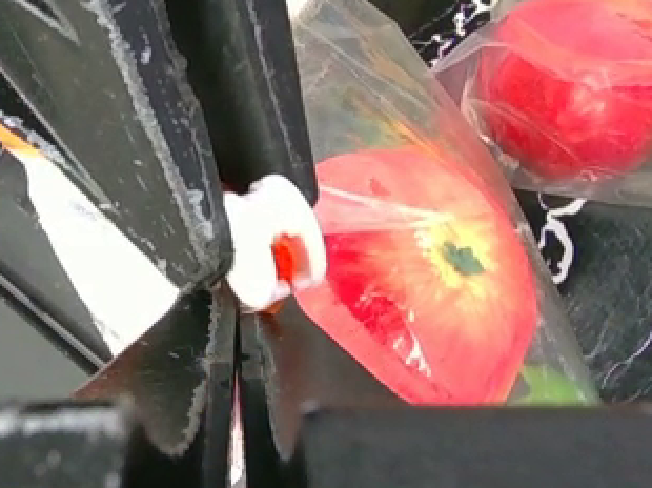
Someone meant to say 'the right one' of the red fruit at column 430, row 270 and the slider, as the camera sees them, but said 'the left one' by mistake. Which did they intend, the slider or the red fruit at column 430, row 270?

the red fruit

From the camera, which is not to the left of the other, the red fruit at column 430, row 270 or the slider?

the red fruit

